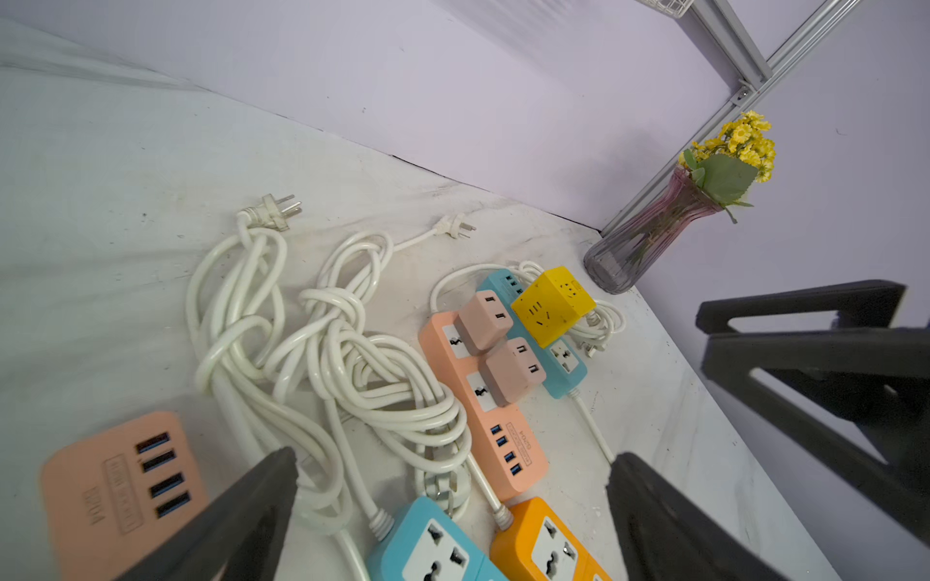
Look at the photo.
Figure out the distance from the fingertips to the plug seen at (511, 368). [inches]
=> 7.9
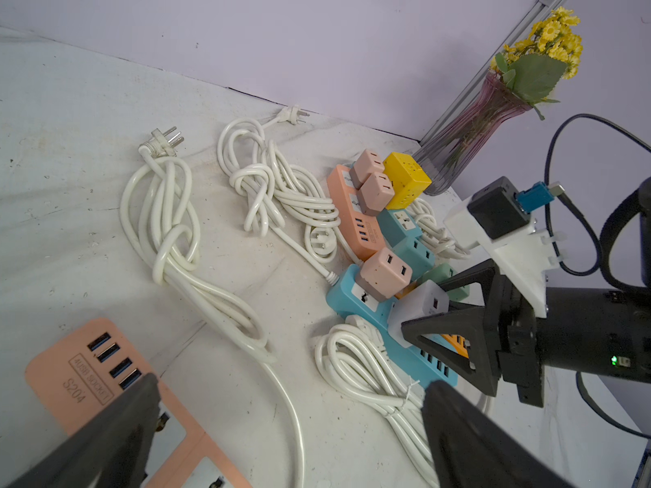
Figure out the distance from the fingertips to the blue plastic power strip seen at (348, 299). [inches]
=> 8.3
